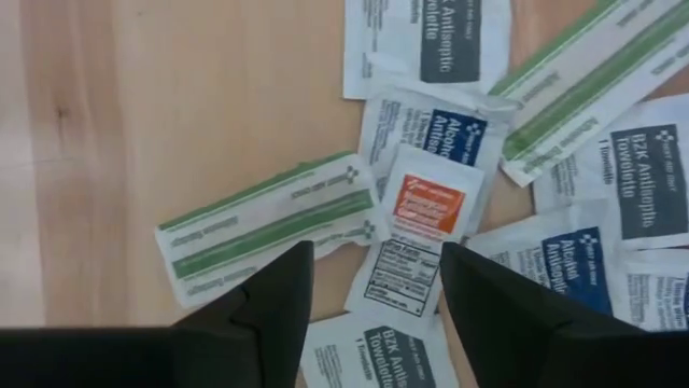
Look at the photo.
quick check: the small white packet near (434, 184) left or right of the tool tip right
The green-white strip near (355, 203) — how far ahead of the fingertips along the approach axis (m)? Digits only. 0.019
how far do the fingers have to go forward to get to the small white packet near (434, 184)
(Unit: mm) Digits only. 19
